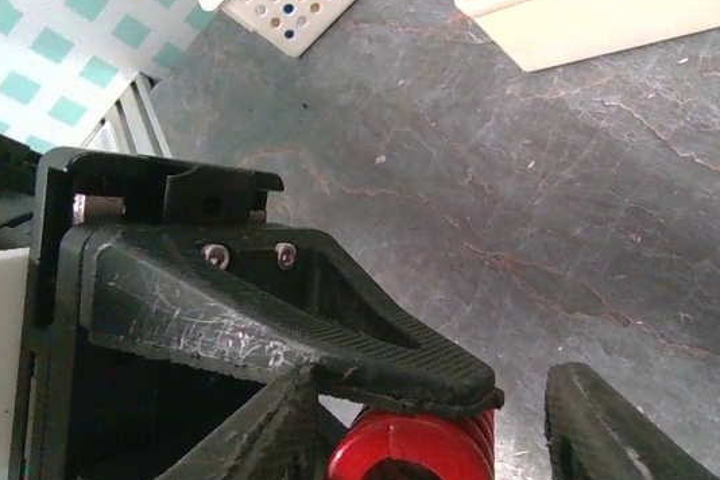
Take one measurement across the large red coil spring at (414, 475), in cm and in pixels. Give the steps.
Real span ≈ 2.7 cm
Edge pixels: (324, 475), (492, 475)
Span in pixels = 492 − 324 = 168 px
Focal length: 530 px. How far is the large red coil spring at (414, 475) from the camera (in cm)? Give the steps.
Depth = focal length × real span / span in pixels = 530 × 2.7 / 168 = 8.5 cm
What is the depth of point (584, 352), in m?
0.236
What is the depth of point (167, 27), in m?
0.593
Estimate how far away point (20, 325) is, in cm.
11.9
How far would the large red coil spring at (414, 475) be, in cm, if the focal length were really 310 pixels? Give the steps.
Depth = focal length × real span / span in pixels = 310 × 2.7 / 168 = 5.0 cm
